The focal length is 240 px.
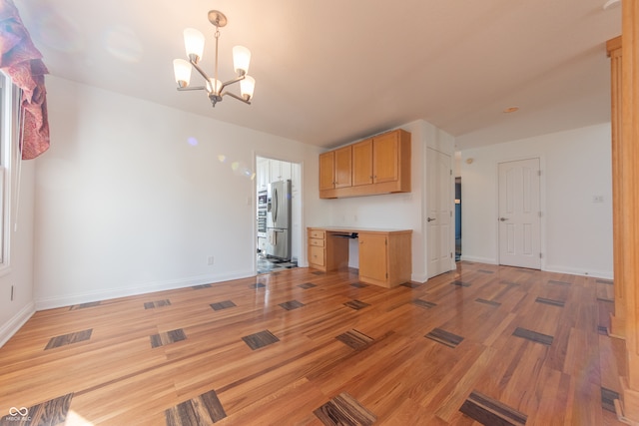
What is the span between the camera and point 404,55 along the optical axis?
2215mm

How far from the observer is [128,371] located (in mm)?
1564

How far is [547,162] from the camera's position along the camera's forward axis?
4375 millimetres

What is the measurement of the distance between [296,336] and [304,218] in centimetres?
292

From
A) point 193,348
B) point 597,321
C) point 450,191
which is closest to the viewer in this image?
point 193,348

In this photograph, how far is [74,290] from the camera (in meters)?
2.68

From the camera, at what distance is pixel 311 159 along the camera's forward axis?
4.93 m

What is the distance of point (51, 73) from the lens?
2508mm

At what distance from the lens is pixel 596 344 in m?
1.88

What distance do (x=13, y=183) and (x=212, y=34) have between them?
2138 millimetres

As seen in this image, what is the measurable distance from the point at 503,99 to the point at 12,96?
16.6 ft

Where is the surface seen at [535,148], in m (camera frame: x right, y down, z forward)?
(4.04, -1.21, 4.50)

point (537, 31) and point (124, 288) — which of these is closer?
point (537, 31)

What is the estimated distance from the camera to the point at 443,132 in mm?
4211

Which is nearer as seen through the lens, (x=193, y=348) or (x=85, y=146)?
(x=193, y=348)

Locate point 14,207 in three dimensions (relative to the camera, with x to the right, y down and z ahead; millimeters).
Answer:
(-2643, -52, 2088)

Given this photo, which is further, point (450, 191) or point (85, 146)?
point (450, 191)

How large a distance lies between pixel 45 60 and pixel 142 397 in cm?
312

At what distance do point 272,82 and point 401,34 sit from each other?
138 centimetres

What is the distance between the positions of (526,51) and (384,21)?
1393 mm

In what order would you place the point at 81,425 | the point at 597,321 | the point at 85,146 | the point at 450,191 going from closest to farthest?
the point at 81,425, the point at 597,321, the point at 85,146, the point at 450,191

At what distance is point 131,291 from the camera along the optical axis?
298cm

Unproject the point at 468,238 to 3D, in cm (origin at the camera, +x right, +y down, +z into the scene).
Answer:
(331, 58, 535)
